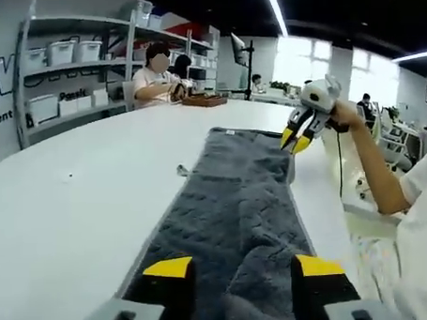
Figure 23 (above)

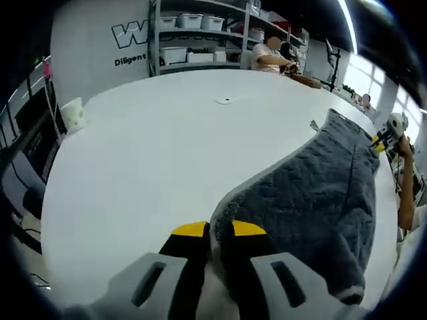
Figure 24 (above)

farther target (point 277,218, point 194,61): Point 194,61.
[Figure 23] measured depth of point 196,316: 14.2 cm.
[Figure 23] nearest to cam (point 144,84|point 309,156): Point 309,156.
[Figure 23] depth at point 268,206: 29.3 cm.
